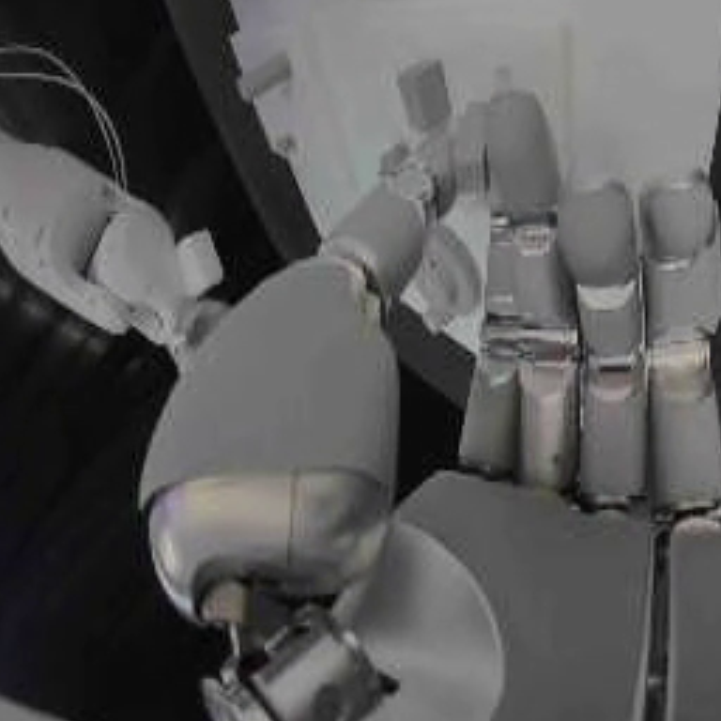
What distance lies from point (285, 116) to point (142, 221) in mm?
179

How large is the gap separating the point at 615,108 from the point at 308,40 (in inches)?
7.60

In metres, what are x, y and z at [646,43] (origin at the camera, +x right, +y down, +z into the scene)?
(0.083, -0.074, 0.074)

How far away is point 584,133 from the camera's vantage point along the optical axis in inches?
4.42

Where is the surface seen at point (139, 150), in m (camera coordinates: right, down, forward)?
(-0.477, -0.314, 0.694)

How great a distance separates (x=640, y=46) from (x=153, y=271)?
408 millimetres

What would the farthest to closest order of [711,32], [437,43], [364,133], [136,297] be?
[136,297]
[364,133]
[437,43]
[711,32]

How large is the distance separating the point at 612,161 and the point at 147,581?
124.4 centimetres

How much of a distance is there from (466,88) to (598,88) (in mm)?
56

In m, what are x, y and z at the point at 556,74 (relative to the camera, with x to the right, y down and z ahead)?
(0.063, -0.075, 0.099)

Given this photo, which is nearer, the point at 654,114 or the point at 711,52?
the point at 711,52

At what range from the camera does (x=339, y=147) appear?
0.864 feet

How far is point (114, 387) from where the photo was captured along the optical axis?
1410mm

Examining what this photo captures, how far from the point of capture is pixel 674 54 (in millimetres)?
69

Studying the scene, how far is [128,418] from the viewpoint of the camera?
4.604 feet

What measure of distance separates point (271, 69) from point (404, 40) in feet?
0.407

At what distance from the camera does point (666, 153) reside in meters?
0.091

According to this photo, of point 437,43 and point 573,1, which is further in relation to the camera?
point 437,43

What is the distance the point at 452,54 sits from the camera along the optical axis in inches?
5.08

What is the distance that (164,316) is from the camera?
0.383 metres

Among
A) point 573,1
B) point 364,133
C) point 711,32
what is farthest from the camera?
point 364,133

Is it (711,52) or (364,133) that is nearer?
(711,52)

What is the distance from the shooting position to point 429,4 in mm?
130
